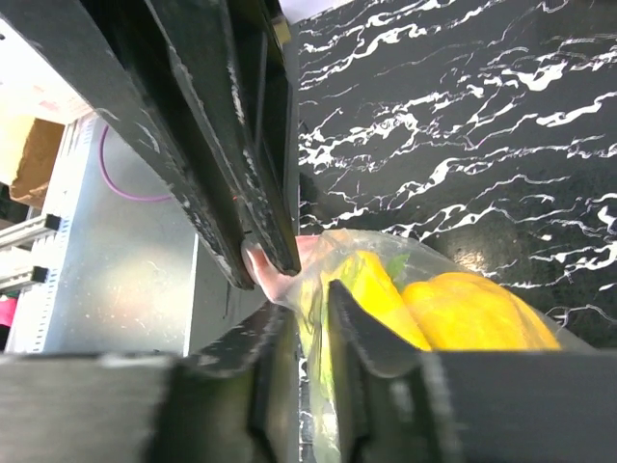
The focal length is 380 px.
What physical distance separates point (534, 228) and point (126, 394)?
385 mm

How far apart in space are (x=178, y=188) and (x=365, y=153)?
1.247 feet

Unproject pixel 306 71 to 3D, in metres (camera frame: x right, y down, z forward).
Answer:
(-0.009, -0.243, 0.558)

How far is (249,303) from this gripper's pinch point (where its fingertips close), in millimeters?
335

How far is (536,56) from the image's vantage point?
39.8cm

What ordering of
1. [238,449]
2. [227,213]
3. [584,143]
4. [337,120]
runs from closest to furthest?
[238,449]
[227,213]
[584,143]
[337,120]

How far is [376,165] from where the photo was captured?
450mm

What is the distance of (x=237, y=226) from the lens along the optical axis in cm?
12.3

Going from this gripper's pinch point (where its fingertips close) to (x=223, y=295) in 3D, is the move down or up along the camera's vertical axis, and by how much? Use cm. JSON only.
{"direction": "down", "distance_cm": 5.9}

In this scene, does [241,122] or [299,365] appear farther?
[299,365]

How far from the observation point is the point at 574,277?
32.1 cm

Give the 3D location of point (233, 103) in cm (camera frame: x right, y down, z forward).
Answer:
(-2.0, -3.4, 9.7)

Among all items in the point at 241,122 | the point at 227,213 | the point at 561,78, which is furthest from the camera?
the point at 561,78

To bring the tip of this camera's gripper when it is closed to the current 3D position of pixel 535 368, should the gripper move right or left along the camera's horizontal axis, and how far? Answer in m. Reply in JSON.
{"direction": "right", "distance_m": 0.022}

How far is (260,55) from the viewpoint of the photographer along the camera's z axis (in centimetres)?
12.1

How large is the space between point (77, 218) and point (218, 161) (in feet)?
2.487

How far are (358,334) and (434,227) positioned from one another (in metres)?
0.322

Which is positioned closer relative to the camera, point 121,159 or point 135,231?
point 135,231

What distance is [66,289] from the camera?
0.667 meters

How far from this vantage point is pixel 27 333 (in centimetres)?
68.1

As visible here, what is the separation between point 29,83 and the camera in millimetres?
732

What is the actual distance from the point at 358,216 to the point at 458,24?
0.269 metres

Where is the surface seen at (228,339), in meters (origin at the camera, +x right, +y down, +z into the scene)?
(-0.021, 0.025, 0.092)

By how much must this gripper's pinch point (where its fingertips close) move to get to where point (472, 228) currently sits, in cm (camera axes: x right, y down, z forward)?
(16.1, -2.7, 22.5)

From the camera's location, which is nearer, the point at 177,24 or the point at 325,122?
the point at 177,24

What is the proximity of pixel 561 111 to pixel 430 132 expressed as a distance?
0.417 feet

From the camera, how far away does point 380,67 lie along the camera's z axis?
1.621ft
